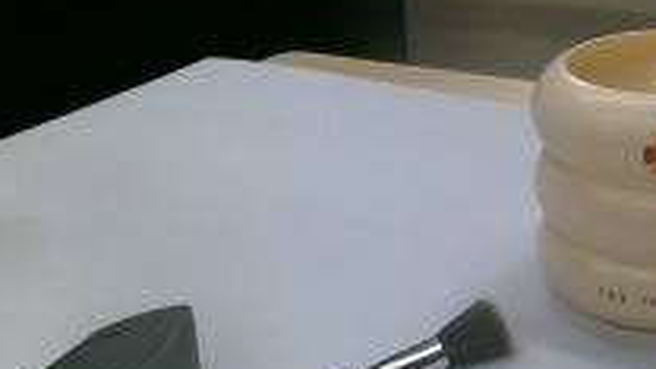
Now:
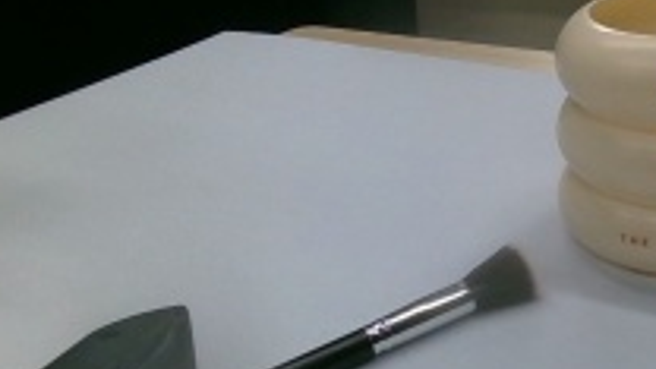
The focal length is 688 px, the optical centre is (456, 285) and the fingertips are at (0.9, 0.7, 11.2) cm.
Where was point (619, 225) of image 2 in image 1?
[597, 279]
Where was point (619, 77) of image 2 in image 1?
[596, 132]
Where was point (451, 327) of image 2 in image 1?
out of view
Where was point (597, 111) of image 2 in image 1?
[574, 165]
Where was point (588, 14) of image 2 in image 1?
[564, 64]
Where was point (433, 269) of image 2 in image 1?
[408, 321]
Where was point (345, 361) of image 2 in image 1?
out of view
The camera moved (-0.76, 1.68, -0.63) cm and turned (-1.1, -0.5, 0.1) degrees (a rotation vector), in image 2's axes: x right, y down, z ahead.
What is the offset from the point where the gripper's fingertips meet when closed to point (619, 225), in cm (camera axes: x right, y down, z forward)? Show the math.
Same point in image 1: (597, 279)
Lens distortion: small
With the camera's turn undone = (597, 279) rotated by (1.1, 0.5, -0.1) degrees = (603, 266)
Parallax in y = 266 - 225 = 41 px
Pixels from centre = 266 - 285 = -19 px
Depth = (focal length × move down - pixels from centre × move ahead) / parallax = (688 × 1.68 - (-19) × (-0.63)) / 41 = (1155.84 - 11.97) / 41 = 1143.87 / 41 = 27.9 cm
Right of the camera = (x - centre x) × depth / focal length = (619 - 456) × 27.9 / 688 = 6.6 cm
Down from the camera = (y - centre y) × depth / focal length = (225 - 285) × 27.9 / 688 = -2.4 cm
Offset = (right, down, depth) - fingertips = (6.6, -2.4, 27.9) - (0.9, 0.7, 11.2) = (5.7, -3.1, 16.7) cm
Would closing now pinch that exact spot? no
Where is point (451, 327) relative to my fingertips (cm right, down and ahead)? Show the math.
Same point in image 1: out of view, so can't triangulate
Estimated depth ≈ 28.0 cm
Right of the camera = (x - centre x) × depth / focal length = (451 - 456) × 28.0 / 688 = -0.2 cm
Down from the camera = (y - centre y) × depth / focal length = (327 - 285) × 28.0 / 688 = 1.7 cm
Offset = (right, down, depth) - fingertips = (-0.2, 1.7, 28.0) - (0.9, 0.7, 11.2) = (-1.1, 1.0, 16.8) cm
Would closing now pinch that exact spot? no
